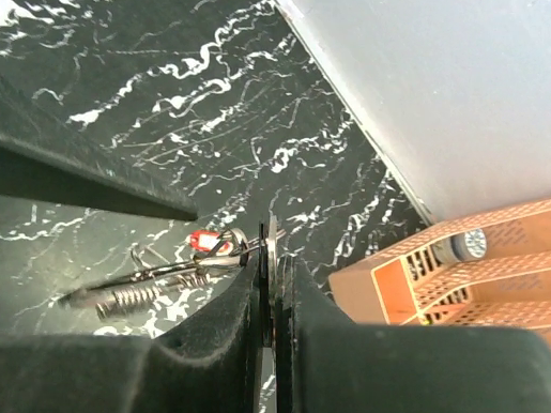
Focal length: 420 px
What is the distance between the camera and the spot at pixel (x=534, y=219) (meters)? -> About 0.643 meters
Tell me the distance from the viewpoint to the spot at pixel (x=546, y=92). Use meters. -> About 0.540 meters
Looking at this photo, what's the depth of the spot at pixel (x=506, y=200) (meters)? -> About 0.671 meters
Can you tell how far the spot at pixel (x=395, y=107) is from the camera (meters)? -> About 0.682 meters
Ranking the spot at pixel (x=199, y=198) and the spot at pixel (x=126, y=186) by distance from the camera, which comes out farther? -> The spot at pixel (x=199, y=198)
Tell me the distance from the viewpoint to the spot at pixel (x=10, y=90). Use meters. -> About 0.108 meters
